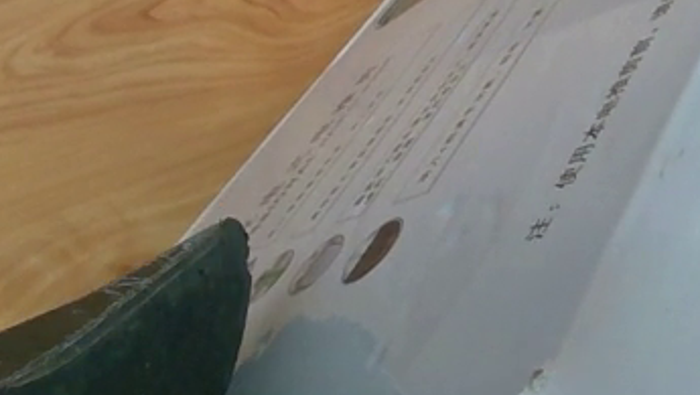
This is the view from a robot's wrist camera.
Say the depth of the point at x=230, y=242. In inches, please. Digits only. 5.7
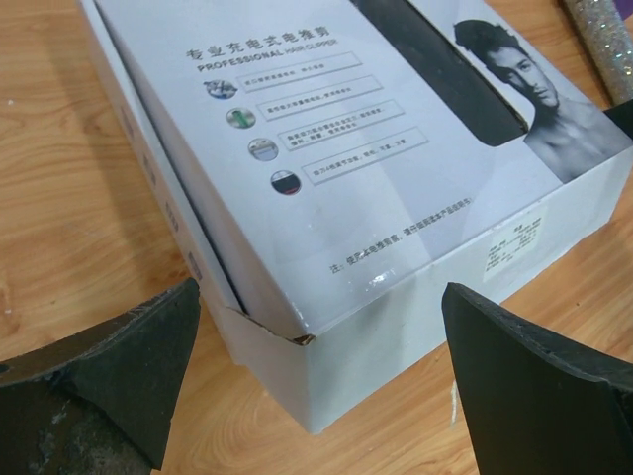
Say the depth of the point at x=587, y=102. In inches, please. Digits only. 10.9
